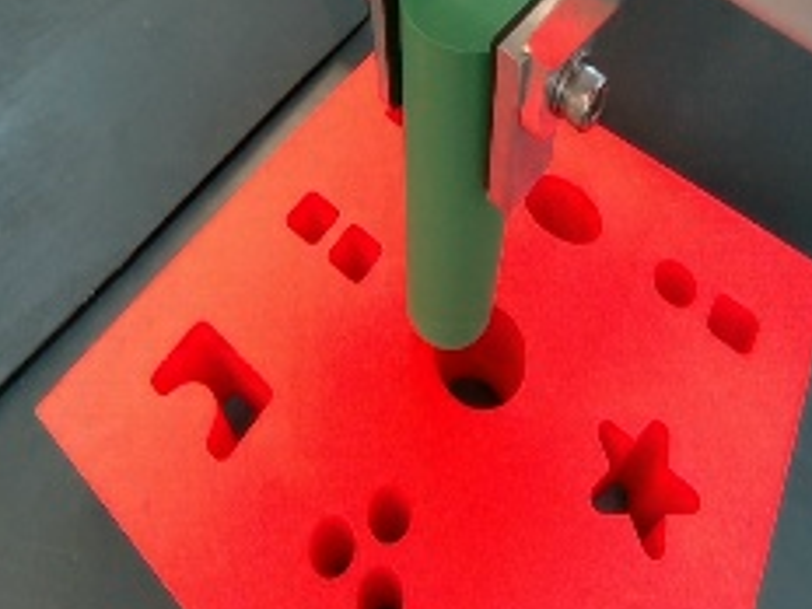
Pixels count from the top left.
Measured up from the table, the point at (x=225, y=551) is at 5.0 centimetres.
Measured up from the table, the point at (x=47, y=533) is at 0.0 centimetres.
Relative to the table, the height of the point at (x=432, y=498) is 4.9 centimetres.
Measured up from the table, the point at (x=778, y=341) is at 4.9 centimetres.
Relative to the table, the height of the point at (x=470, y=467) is 4.9 centimetres.
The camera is 23.5 centimetres above the table.
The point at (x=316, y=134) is 4.8 centimetres above the table.
